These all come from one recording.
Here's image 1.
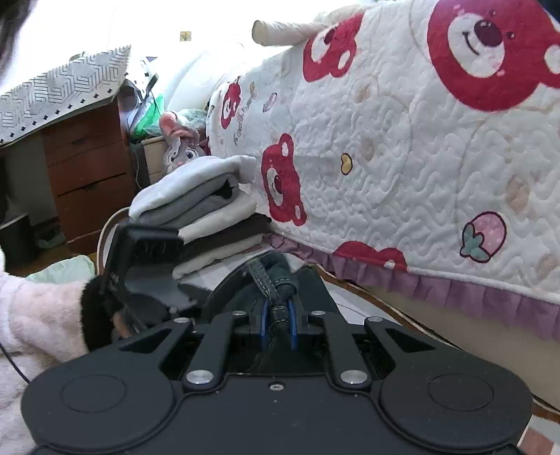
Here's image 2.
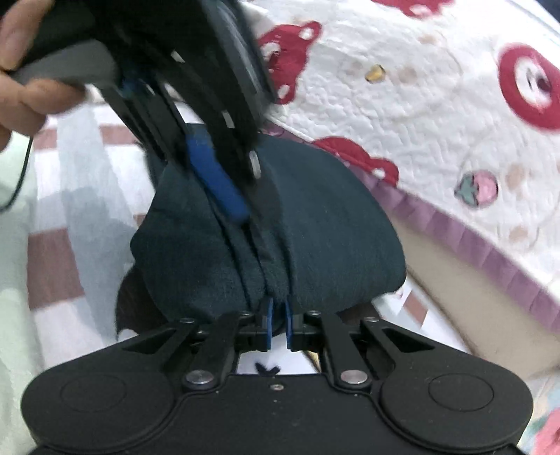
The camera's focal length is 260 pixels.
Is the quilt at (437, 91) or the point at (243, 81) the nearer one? the point at (243, 81)
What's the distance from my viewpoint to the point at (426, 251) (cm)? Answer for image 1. 34.8 centimeters
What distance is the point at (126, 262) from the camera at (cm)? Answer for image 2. 18.1 centimeters
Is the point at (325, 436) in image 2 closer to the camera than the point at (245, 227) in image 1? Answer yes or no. yes
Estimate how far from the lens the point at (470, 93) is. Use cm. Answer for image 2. 28.9 centimeters
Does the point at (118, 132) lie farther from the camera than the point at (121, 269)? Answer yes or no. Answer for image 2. yes
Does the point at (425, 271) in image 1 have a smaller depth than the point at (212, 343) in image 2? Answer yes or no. no
